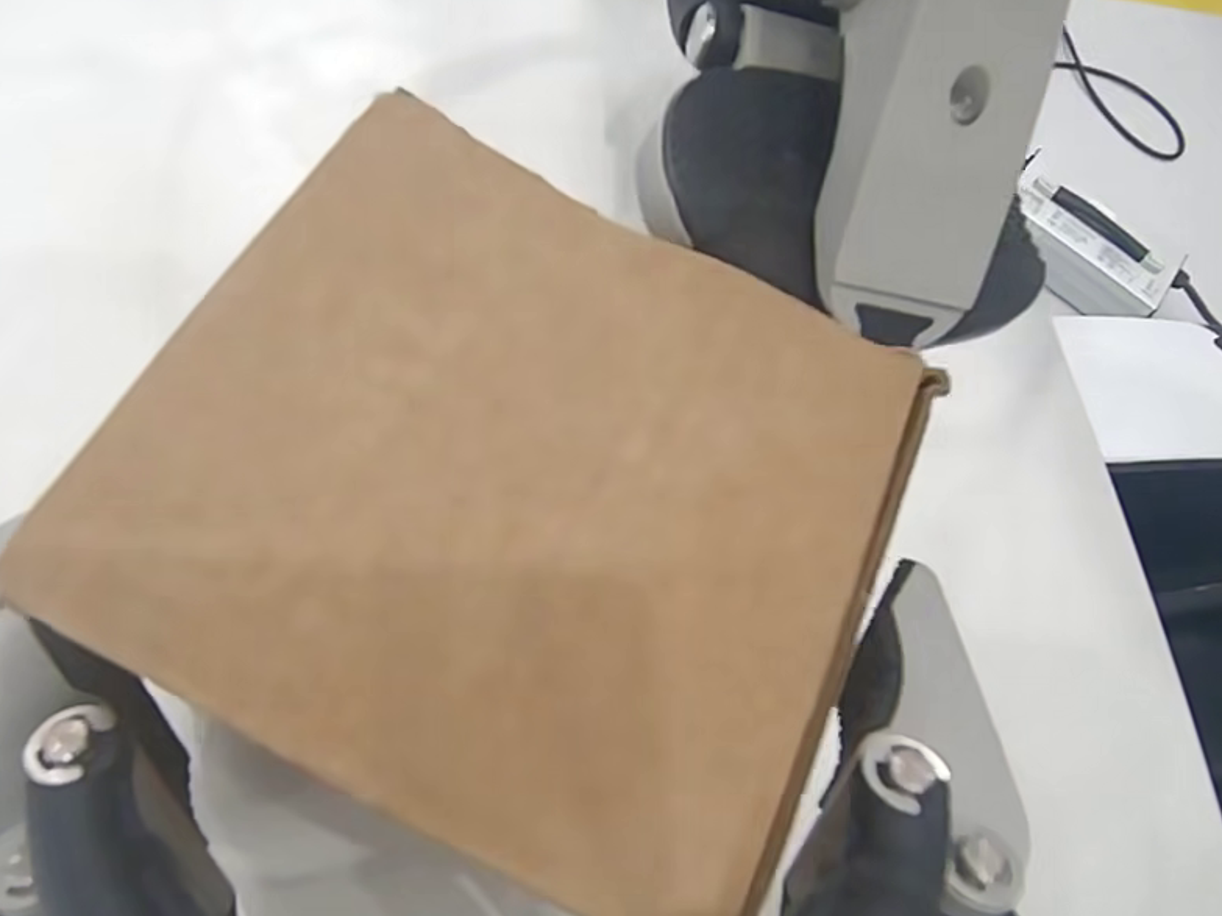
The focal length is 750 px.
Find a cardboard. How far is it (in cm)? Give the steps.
Location: (498, 504)
Edge pixels: (171, 340), (839, 682)
Size in pixels = √((839 − 171)² + (682 − 340)²) = 750 px
True size ≈ 8.4 cm
Distance = focal length × true size ÷ size in pixels = 750 × 8.4 ÷ 750 = 8.4 cm
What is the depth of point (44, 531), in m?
0.076
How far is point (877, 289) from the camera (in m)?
0.097
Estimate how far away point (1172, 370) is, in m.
0.529
